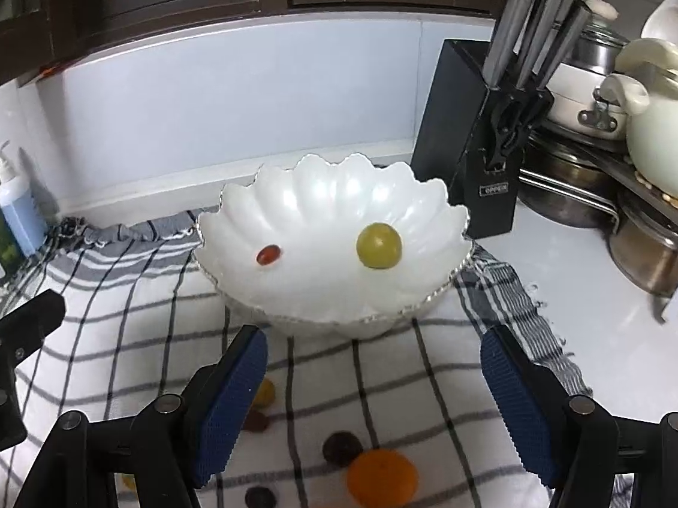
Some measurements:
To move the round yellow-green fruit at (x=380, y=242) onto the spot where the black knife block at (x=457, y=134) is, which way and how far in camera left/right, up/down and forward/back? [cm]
right 8.7cm, then up 12.0cm, then forward 2.0cm

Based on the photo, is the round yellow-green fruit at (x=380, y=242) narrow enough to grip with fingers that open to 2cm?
no

